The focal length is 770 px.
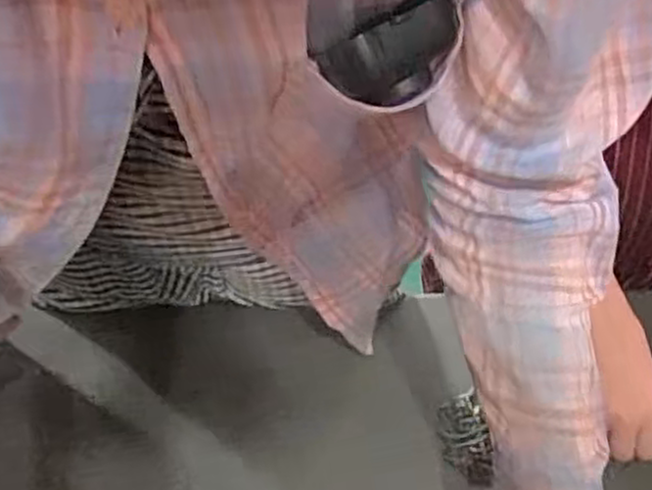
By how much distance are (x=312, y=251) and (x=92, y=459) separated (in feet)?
0.688

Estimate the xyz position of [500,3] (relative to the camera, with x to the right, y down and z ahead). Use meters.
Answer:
(0.066, -0.091, 0.285)

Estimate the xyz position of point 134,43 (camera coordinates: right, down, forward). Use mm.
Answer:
(-62, -67, 272)

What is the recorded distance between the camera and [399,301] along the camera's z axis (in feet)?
2.242

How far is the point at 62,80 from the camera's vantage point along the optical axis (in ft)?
0.879

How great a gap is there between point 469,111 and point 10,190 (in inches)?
6.94

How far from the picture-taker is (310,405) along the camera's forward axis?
1.993ft

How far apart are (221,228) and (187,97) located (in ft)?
0.731

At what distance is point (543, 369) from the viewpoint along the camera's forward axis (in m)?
0.362

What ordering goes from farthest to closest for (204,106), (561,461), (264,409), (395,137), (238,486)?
(264,409) → (238,486) → (395,137) → (561,461) → (204,106)

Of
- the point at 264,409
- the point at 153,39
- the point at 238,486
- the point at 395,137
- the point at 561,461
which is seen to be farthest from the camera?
the point at 264,409

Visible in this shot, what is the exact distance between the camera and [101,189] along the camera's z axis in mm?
309

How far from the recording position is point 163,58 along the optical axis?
282 millimetres

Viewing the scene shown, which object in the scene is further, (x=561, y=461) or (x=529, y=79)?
(x=561, y=461)

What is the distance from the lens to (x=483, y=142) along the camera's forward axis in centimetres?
33.6

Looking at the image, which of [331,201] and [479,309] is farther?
[331,201]

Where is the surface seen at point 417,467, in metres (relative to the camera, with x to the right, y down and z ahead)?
(0.066, 0.160, 0.538)

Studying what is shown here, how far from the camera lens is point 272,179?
403 mm

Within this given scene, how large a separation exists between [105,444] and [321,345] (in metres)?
0.183

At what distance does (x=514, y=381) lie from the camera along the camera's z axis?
14.59 inches

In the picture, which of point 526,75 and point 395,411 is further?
point 395,411

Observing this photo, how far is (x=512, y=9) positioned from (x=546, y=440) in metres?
0.203

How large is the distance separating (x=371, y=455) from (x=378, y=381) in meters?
0.073
